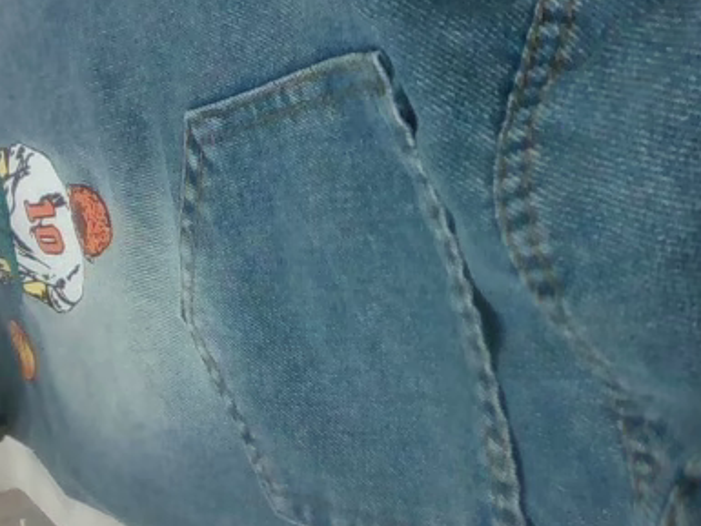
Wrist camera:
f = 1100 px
From where this photo was taken, how far away is point (253, 432)? A rough figure will do.

About 32 cm

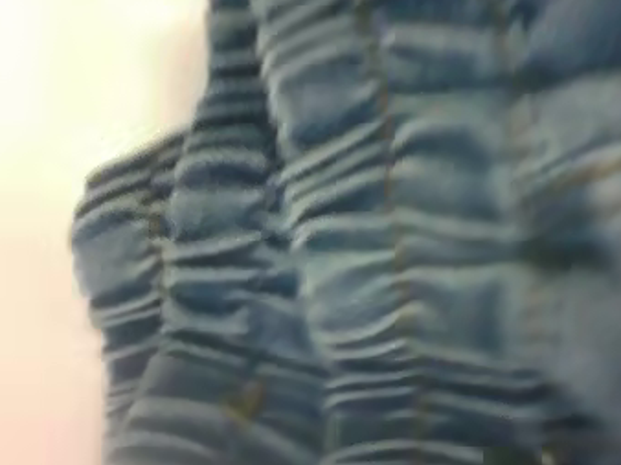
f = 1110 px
From where this photo was taken, how far away is point (90, 48)? A rough figure will do.

About 26 cm

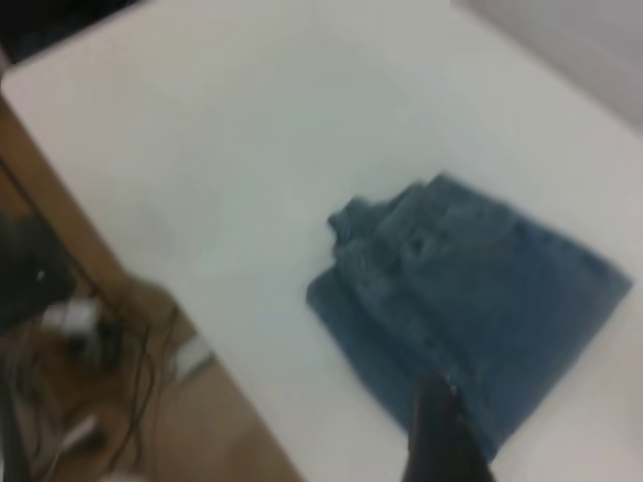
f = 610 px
From where this photo was taken, how far away is point (516, 166)? A rough figure will do.

About 76 cm

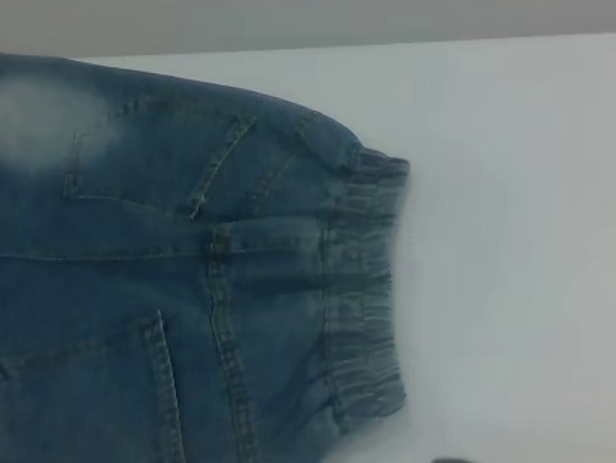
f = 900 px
From where this photo was taken, how far away is point (313, 306)? A rough figure will do.

About 55 cm

